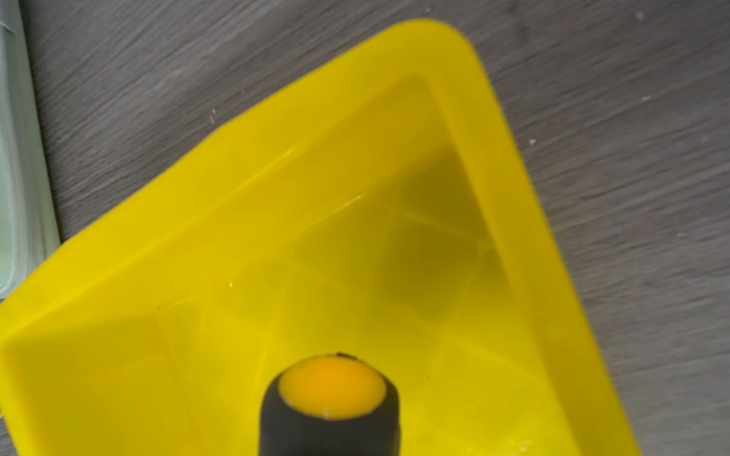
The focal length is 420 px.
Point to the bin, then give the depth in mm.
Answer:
(220, 184), 102 mm

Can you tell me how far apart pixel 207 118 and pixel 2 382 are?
122 millimetres

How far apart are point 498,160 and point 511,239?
1.4 cm

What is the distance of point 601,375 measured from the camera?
0.247 ft

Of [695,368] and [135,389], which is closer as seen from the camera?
[695,368]

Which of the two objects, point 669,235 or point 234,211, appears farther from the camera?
point 669,235

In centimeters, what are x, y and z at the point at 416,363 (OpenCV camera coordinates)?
(1.9, 4.9, 15.8)

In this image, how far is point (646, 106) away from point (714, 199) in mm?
33

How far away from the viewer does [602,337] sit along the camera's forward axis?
141mm

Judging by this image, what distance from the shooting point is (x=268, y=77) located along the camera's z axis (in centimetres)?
18.2

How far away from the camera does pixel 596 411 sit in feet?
0.25

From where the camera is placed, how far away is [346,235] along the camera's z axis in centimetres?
16.6

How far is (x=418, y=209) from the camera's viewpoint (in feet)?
0.52

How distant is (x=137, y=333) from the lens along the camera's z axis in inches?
6.75

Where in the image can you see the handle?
(328, 450)

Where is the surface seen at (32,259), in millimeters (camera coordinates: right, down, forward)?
(-157, 14, 190)

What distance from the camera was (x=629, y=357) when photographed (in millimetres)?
139

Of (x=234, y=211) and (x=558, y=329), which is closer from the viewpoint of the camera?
(x=558, y=329)

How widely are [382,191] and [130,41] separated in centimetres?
14.6
